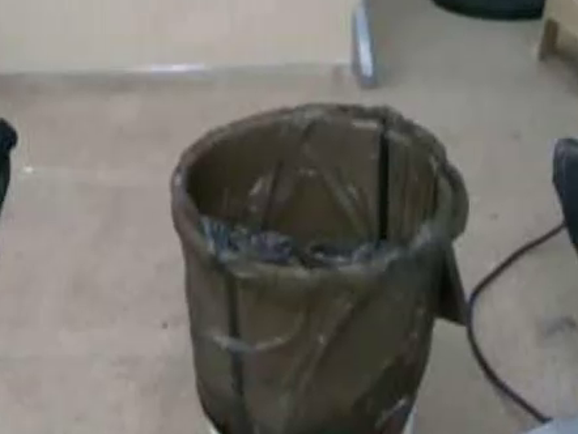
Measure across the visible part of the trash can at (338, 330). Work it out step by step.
Physical size: about 24.7 cm
Edge pixels: (192, 351), (464, 312)
Size in the image = sqrt((464 - 192)^2 + (351 - 312)^2) = 275 px
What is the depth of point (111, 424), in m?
0.72
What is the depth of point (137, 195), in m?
1.13
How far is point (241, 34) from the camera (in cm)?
155.9
